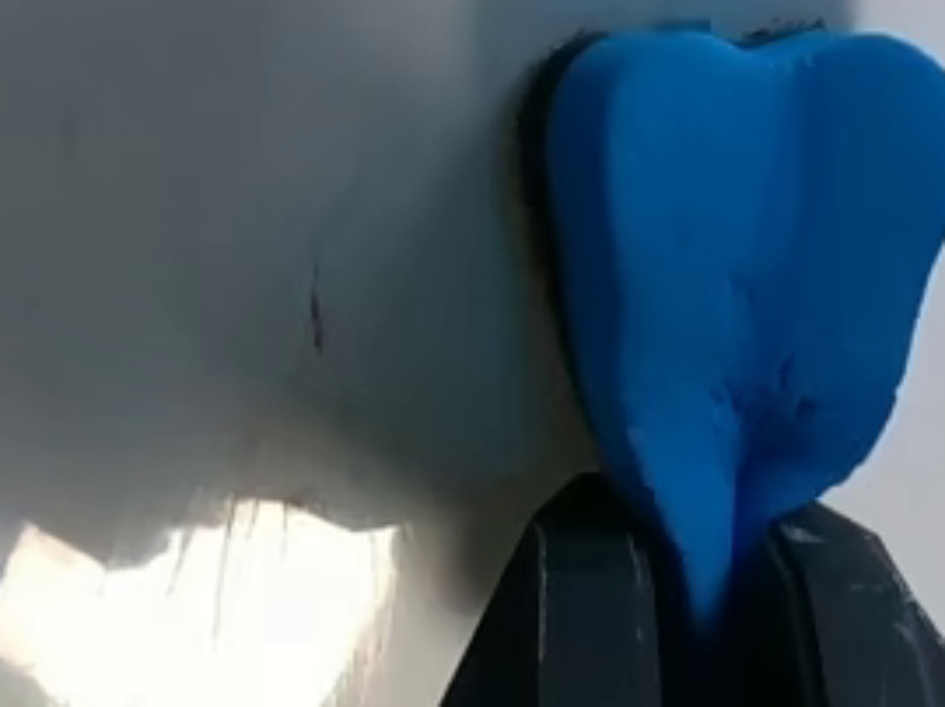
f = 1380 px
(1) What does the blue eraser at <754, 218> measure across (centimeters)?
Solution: 2.9
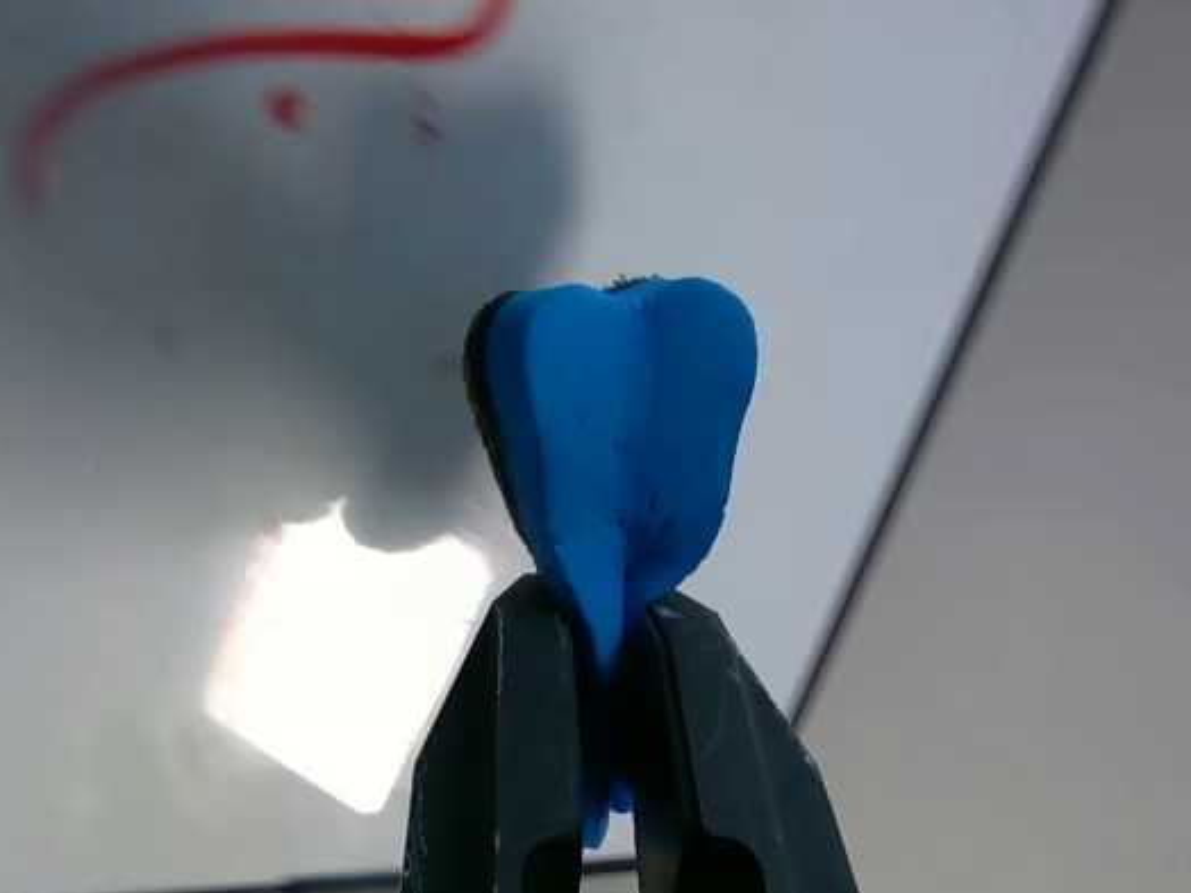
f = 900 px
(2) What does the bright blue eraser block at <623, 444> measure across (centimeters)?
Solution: 3.0
